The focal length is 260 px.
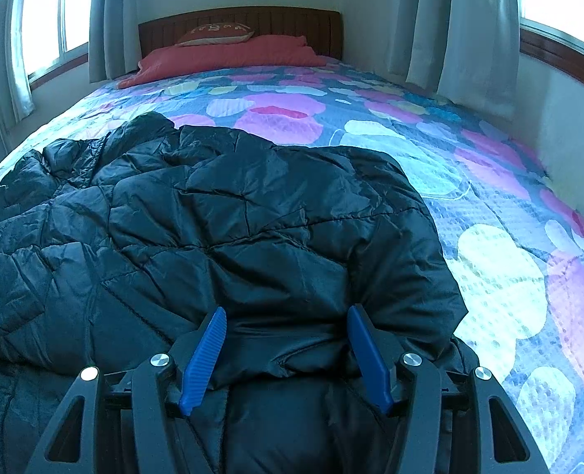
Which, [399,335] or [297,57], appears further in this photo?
[297,57]

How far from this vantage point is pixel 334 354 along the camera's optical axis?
10.1 centimetres

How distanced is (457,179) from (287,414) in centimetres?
27.0

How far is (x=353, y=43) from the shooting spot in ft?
3.572

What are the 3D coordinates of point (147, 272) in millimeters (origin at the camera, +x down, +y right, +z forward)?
(18, -75, 116)

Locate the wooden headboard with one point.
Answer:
(320, 26)

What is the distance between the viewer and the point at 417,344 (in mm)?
93

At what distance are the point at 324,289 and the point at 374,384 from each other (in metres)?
0.053

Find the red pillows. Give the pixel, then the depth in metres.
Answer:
[229,55], 0.885 metres

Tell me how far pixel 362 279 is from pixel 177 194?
121 mm

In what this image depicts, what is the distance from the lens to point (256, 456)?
0.070 metres

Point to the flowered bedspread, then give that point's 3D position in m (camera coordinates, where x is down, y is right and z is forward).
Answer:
[494, 270], at (0.022, 0.150, 0.144)

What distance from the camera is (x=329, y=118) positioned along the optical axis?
1.103 ft

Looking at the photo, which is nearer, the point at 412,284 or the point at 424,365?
the point at 424,365

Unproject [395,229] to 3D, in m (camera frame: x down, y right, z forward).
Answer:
(-0.004, 0.053, 0.124)

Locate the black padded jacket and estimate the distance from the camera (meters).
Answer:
(213, 237), 0.134 meters

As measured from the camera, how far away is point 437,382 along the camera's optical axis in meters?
0.057

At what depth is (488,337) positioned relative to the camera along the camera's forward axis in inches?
4.32

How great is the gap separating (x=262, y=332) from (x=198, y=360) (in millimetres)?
40

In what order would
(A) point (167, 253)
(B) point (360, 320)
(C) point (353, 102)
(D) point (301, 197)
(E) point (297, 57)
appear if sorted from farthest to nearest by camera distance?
1. (E) point (297, 57)
2. (C) point (353, 102)
3. (D) point (301, 197)
4. (A) point (167, 253)
5. (B) point (360, 320)

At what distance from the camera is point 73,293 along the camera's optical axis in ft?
0.318
